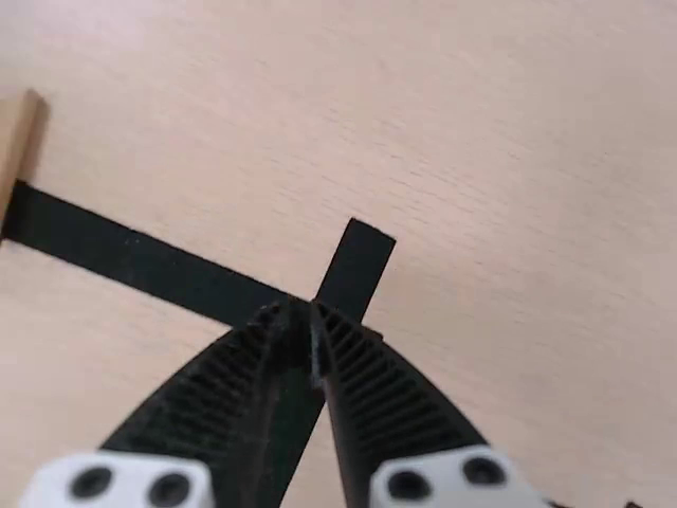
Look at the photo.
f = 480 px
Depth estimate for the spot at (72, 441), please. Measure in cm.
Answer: Roughly 15.7 centimetres from the viewpoint.
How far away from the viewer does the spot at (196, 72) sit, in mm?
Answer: It's roughly 160 millimetres from the lens.
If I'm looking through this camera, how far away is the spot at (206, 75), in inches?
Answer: 6.3 inches from the camera.
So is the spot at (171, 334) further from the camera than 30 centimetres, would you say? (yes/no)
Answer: no
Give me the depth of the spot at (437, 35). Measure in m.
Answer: It's about 0.172 metres away.
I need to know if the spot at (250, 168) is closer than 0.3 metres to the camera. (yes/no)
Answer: yes
